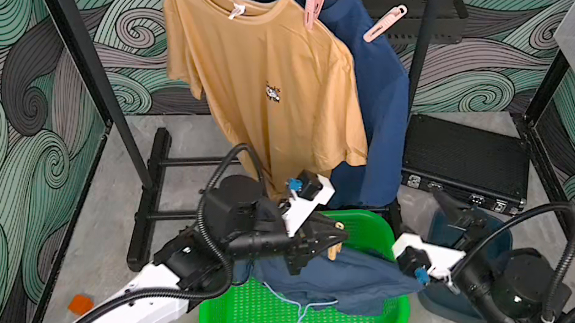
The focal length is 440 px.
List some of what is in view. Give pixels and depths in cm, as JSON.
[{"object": "pink white clothespin", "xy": [379, 27], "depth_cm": 59.6}, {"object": "black case", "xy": [490, 174], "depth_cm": 103.3}]
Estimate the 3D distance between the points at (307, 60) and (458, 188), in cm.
53.5
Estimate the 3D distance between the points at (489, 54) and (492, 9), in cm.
13.5
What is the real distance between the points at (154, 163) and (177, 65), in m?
0.282
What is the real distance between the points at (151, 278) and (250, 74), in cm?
39.8
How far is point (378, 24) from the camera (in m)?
0.596
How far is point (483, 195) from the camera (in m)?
1.009
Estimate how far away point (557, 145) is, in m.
1.163
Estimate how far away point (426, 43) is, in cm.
76.1
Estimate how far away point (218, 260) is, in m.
0.566
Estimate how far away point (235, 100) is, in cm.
86.3
